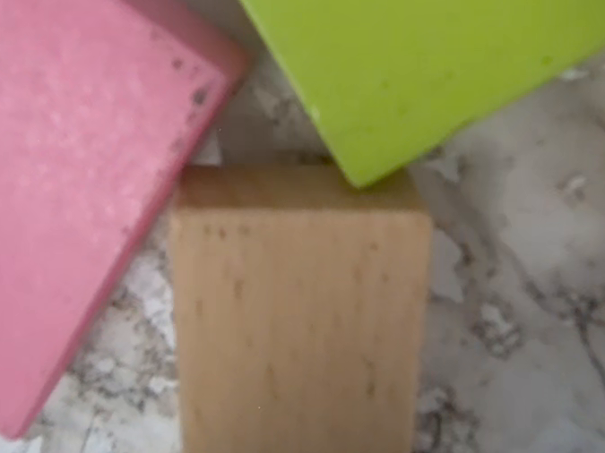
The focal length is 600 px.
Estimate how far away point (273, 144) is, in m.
0.083
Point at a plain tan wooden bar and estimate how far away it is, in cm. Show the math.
Location: (336, 418)
Edge pixels: (182, 433), (412, 433)
Apparent size = 412 - 182 = 230 px
Real size: about 2.8 cm
Depth = focal length * real size / apparent size = 600 * 2.8 / 230 = 7.3 cm
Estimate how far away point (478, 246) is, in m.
0.084
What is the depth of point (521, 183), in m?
0.081
